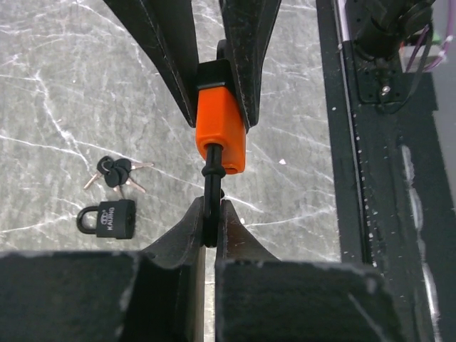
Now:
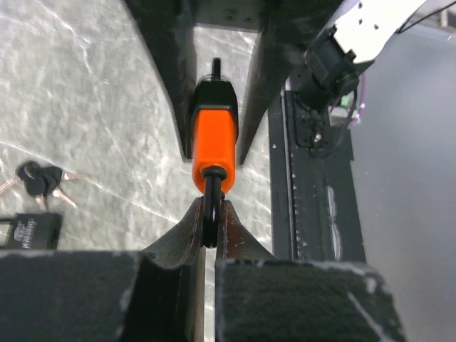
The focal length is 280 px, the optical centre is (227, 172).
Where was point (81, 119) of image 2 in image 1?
[141, 112]
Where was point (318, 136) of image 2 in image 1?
[386, 88]
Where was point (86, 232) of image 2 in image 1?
[156, 214]
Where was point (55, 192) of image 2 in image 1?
[127, 181]
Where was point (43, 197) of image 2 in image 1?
[119, 187]
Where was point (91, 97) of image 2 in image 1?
[146, 90]
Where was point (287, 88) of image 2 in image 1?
[345, 38]
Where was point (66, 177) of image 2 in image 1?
[133, 167]
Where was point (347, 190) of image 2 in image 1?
[429, 147]
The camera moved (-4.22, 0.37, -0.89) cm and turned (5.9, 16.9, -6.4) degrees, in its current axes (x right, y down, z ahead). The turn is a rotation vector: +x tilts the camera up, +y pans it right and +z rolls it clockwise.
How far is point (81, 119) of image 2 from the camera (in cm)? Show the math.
In image 1: (141, 112)
Lens distortion: small
Corrected for the turn = (141, 112) rotated by (-5.9, -16.9, 6.4) degrees = (49, 120)
Shift in x = 49 − 81 = -32 px
Pixels from centre = 49 − 227 = -178 px
Depth = (focal length × move right − pixels from centre × move ahead) ÷ shift = (280 × (-4.22) − (-178) × (-0.89)) ÷ (-32) = (-1181.6 − 158.42) ÷ (-32) = -1340.02 ÷ (-32) = 41.9 cm
